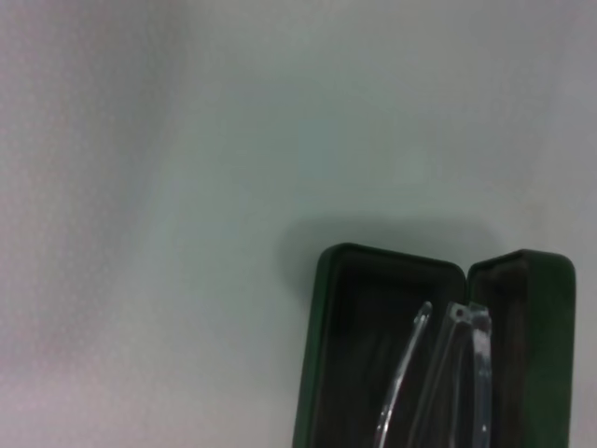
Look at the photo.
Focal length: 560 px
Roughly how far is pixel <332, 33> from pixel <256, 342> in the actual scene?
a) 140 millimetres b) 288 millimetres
a) 140 millimetres
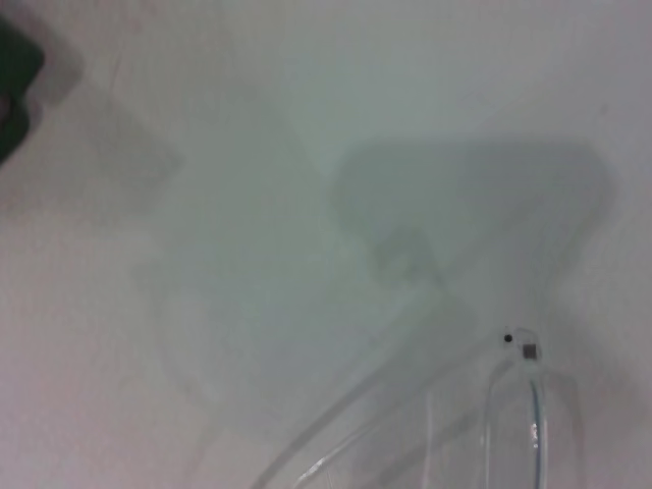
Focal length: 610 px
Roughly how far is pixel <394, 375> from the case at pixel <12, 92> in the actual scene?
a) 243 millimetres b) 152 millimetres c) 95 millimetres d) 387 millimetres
b) 152 millimetres
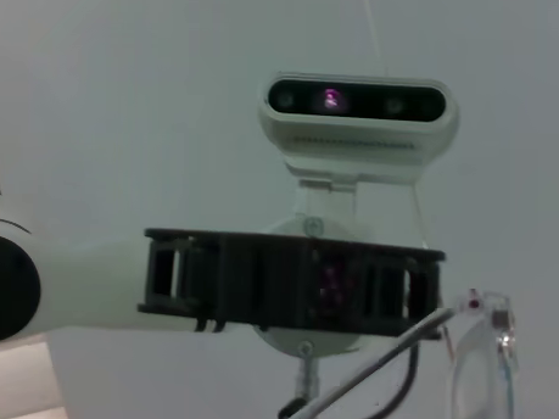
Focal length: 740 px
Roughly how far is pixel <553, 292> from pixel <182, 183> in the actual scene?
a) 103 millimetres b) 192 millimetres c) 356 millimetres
c) 356 millimetres
